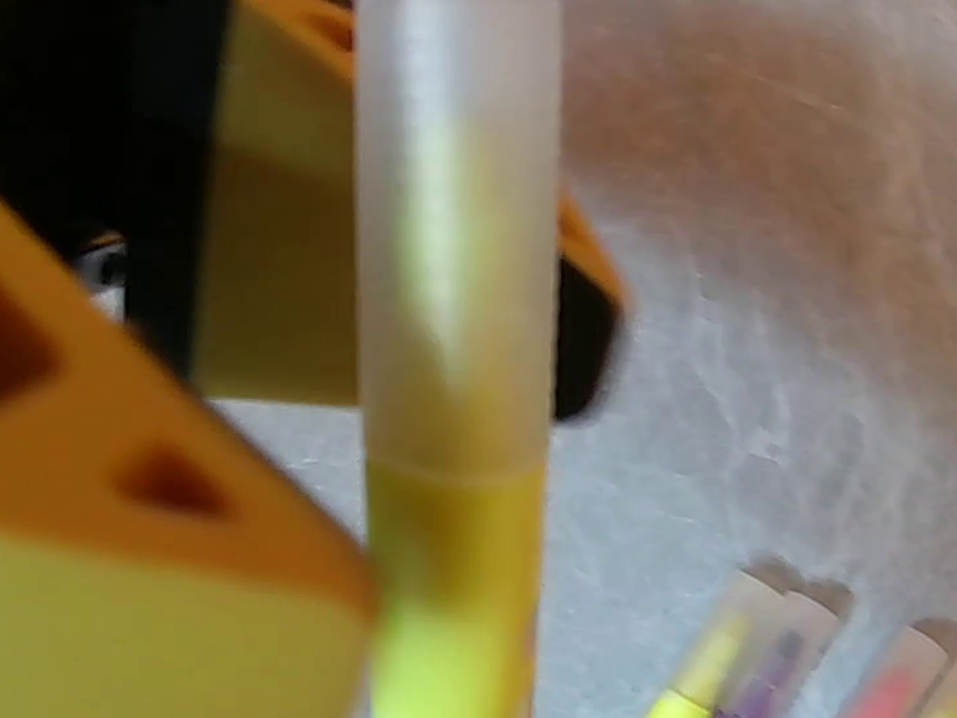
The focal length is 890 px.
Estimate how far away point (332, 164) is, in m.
0.098
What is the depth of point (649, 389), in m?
0.256
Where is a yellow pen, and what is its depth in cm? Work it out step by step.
Location: (451, 616)
Edge pixels: (366, 497), (545, 497)
Apparent size = 545 - 366 = 179 px
Real size ≈ 1.3 cm
Depth = focal length · real size / apparent size = 890 · 1.3 / 179 = 6.5 cm
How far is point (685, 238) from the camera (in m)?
0.268
